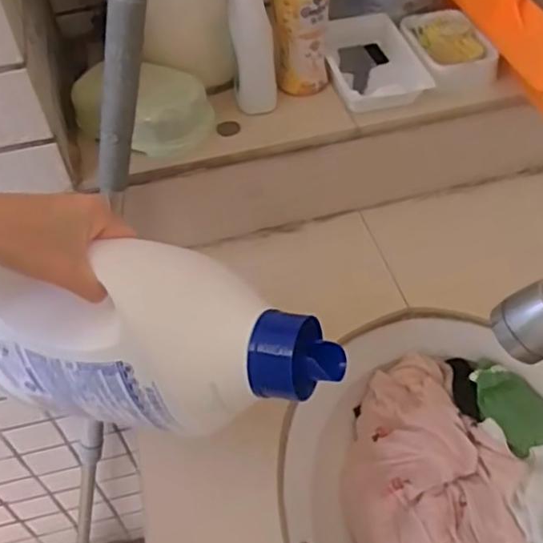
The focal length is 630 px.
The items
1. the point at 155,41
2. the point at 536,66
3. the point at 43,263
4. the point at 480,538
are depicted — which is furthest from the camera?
the point at 155,41

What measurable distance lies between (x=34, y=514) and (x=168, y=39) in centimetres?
90.8

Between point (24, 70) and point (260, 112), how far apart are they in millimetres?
261

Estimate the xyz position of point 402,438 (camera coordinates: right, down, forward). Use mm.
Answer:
(130, 166, 624)

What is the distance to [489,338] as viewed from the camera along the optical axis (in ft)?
2.214

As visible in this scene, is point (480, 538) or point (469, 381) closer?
point (480, 538)

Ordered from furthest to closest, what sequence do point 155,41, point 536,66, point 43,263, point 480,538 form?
point 155,41 → point 536,66 → point 480,538 → point 43,263

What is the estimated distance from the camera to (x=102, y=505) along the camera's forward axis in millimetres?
1225

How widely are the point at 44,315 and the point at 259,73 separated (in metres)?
0.370

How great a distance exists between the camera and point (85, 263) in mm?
398

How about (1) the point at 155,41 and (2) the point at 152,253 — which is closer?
(2) the point at 152,253

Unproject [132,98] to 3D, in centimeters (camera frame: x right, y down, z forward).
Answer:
(-12.2, -15.2, 54.8)

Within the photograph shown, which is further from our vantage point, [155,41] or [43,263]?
[155,41]

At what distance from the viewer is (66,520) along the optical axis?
1226 mm

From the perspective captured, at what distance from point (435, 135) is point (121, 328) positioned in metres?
0.462

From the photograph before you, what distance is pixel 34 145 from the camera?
0.593m

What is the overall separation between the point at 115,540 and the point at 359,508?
94.2 centimetres

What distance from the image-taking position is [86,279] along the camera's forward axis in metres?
0.399

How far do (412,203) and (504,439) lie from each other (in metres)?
0.306

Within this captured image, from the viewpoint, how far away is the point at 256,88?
2.257 ft

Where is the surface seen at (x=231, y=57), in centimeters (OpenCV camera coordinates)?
(-4.6, -24.2, 70.4)

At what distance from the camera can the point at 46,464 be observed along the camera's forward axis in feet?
3.396

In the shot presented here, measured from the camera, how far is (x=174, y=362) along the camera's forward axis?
41.3 centimetres
